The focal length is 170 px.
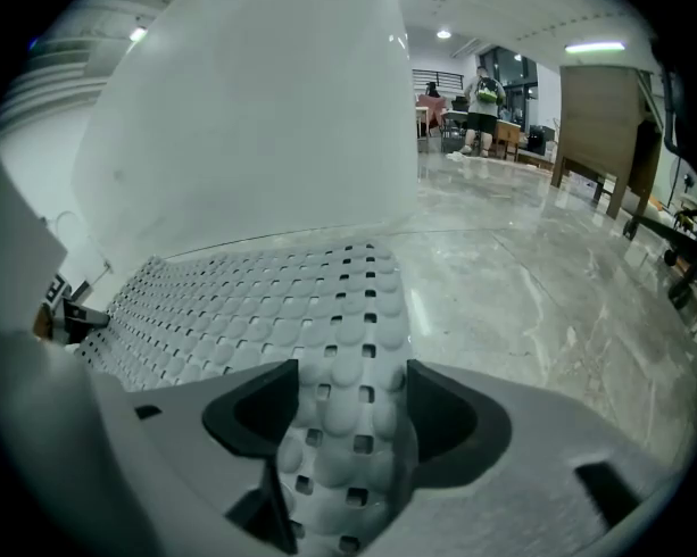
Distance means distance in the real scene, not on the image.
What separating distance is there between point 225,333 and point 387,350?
0.147 m

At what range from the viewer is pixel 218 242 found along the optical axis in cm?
34.0

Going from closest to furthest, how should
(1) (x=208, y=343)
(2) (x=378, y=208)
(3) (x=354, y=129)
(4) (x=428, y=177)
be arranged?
(1) (x=208, y=343)
(3) (x=354, y=129)
(2) (x=378, y=208)
(4) (x=428, y=177)

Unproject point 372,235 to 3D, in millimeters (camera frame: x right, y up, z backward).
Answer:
(36, 65, -253)

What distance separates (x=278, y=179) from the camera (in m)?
0.257

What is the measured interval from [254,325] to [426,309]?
156 millimetres

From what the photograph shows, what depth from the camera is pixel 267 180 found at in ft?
0.849

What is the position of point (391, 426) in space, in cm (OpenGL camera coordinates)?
(2.4, -8.2, -7.6)

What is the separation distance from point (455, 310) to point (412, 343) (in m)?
0.052

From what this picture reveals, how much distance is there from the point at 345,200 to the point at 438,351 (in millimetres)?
257

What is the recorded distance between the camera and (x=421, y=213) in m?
0.302

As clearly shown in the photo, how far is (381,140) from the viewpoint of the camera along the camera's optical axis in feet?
0.701

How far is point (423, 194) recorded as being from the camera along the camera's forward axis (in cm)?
39.5

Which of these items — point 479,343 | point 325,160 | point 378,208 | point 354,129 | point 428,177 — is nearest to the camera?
point 479,343

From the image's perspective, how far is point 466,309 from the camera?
130 millimetres

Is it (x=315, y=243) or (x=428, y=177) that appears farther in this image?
(x=428, y=177)

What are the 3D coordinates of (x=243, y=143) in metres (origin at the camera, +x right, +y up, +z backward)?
(-0.177, 0.228, -0.218)

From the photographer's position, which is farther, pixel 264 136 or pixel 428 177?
pixel 428 177

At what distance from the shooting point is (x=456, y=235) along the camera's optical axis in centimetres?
22.4

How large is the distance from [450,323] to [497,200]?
440mm

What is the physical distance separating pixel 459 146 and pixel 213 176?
4054 millimetres

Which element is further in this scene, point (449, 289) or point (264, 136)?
point (264, 136)

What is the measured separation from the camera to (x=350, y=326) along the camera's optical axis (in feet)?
0.427
